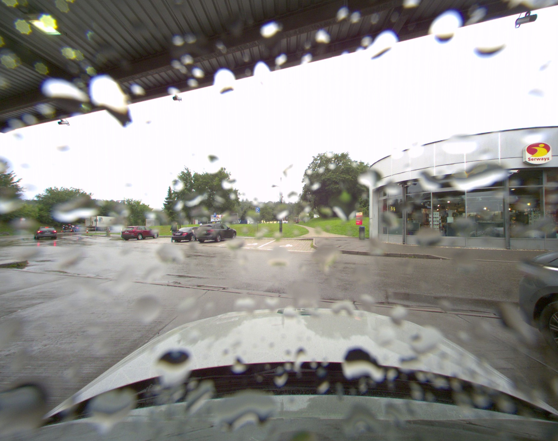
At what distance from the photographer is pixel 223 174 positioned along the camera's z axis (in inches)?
2058

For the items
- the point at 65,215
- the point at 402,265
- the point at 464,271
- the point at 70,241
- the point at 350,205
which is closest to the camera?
the point at 464,271

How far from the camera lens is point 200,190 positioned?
51.8 m

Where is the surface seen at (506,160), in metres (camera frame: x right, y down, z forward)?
(10.37, -2.71, 10.00)

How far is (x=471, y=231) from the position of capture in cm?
1129

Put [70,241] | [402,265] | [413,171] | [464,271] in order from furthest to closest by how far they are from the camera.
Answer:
[70,241] → [413,171] → [402,265] → [464,271]

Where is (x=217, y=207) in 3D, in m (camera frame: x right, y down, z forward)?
(-14.08, -2.96, 55.09)

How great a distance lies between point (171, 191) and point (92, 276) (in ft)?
151

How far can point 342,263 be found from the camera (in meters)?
8.27

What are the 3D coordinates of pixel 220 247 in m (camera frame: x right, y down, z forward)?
(-3.97, 1.82, 16.35)

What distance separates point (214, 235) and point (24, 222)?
4687 centimetres

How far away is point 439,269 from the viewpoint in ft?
22.9

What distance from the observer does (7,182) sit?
1694 inches

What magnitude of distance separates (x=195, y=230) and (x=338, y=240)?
14.3 m

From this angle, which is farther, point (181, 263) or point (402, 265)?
point (181, 263)

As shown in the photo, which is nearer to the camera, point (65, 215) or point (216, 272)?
point (216, 272)

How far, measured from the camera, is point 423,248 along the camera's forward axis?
35.3 ft

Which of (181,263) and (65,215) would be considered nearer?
(181,263)

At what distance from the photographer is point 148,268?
8.46 meters

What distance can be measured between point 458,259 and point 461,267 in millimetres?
1785

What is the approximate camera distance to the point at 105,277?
22.8 ft

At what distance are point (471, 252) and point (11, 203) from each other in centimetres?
6724

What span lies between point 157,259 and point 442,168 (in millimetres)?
14300
